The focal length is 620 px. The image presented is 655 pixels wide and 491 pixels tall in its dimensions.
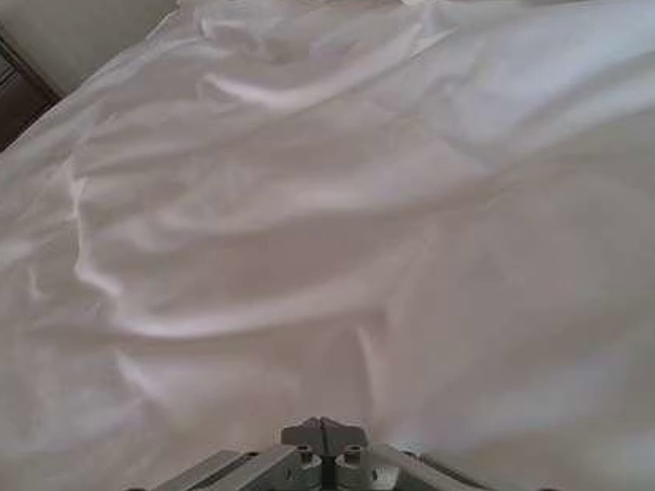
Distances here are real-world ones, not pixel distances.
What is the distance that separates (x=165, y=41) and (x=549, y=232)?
970mm

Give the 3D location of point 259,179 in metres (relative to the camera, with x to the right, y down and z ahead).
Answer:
(-0.048, -0.046, 0.443)

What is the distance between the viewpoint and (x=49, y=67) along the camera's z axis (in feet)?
9.992

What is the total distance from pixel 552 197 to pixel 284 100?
0.310 meters

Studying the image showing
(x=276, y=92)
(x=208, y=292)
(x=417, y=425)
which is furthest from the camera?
(x=276, y=92)

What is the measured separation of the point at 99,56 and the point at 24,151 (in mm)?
2221

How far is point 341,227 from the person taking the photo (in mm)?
360

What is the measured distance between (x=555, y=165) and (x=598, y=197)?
0.122 ft

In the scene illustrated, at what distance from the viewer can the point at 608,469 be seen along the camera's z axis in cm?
16.8

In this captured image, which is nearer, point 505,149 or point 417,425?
point 417,425

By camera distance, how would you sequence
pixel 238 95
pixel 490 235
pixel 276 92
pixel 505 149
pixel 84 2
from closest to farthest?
pixel 490 235
pixel 505 149
pixel 276 92
pixel 238 95
pixel 84 2

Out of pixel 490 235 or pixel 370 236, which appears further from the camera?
pixel 370 236

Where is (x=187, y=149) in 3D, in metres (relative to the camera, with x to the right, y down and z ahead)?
(-0.126, -0.086, 0.562)

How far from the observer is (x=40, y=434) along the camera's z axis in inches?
15.14

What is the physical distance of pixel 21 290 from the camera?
56.7 cm

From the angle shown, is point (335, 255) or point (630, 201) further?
point (335, 255)

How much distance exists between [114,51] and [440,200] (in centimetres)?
314.0

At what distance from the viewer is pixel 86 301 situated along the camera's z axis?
475 mm

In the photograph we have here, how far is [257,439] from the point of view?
265 millimetres

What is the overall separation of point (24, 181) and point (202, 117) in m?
0.448

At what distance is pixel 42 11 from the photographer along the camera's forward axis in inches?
116.55

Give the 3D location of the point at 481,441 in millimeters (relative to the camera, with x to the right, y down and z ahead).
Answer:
(49, 63, 196)

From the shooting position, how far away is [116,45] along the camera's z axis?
311.1 cm
